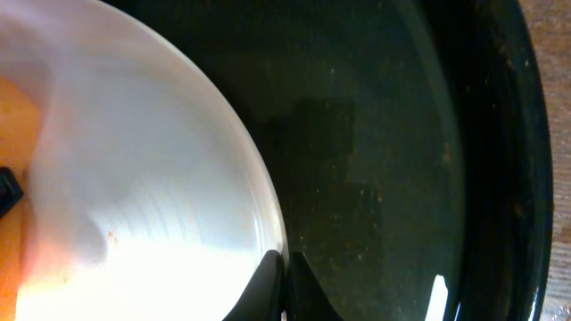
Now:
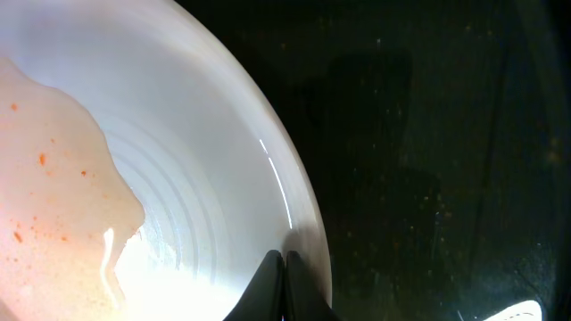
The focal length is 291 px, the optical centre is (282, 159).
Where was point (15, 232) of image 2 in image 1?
out of view
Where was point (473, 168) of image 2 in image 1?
[393, 165]
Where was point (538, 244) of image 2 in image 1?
[440, 226]
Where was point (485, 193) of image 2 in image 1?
[402, 185]
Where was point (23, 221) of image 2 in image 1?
out of view
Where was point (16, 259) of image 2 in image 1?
out of view
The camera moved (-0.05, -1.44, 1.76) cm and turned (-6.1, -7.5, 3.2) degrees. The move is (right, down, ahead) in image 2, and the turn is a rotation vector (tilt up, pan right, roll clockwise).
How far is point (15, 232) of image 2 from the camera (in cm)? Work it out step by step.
In image 1: out of view, so can't triangulate
Estimated depth: about 12.3 cm
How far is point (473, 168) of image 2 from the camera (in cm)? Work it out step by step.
In image 1: (393, 165)
Lens distortion: small
Corrected for the turn = (393, 165) rotated by (6.1, 7.5, -3.2) degrees = (439, 126)
Parallax in y = 126 - 168 = -42 px
Pixels from centre = 126 - 159 = -33 px
Depth = (focal length * move down - pixels from centre * move ahead) / parallax = (291 * (-1.44) - (-33) * 1.76) / (-42) = (-419.04 - (-58.08)) / (-42) = -360.96 / (-42) = 8.6 cm
